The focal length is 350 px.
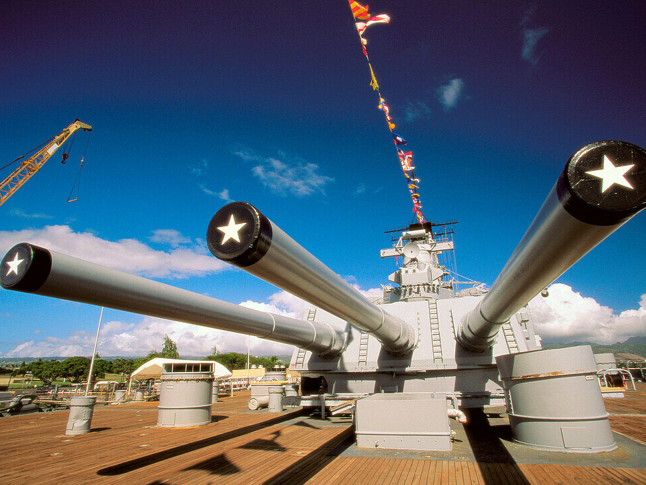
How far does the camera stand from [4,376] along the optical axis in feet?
153

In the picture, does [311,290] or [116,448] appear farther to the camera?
[116,448]

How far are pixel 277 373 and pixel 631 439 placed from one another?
13509 millimetres

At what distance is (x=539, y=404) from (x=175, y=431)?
23.1ft

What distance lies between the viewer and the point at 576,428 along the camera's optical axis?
4.97 meters

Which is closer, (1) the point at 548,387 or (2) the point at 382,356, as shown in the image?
(1) the point at 548,387

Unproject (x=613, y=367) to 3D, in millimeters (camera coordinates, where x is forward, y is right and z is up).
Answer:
(12223, 10058, -4328)

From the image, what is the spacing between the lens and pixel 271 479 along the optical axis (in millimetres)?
4232

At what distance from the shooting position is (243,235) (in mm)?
1961

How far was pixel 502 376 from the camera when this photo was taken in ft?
19.7

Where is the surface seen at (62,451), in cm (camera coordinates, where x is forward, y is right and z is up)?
(602, -445, -357)

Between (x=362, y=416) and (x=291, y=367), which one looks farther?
(x=291, y=367)

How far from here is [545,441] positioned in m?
5.14

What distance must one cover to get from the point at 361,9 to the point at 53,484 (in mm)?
10356

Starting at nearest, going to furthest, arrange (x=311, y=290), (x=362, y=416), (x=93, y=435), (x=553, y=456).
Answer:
(x=311, y=290) → (x=553, y=456) → (x=362, y=416) → (x=93, y=435)

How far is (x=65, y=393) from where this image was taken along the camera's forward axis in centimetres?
1904

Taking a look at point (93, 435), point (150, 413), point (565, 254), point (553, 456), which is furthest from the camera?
point (150, 413)

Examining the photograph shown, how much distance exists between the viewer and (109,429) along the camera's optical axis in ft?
26.7

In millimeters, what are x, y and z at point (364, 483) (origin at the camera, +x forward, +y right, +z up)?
(4059, 473, -2777)

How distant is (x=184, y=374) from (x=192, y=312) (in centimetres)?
564

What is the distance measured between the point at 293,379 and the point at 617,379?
14635mm

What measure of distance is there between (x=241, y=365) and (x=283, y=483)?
8035cm

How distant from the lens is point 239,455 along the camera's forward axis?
5.44 m
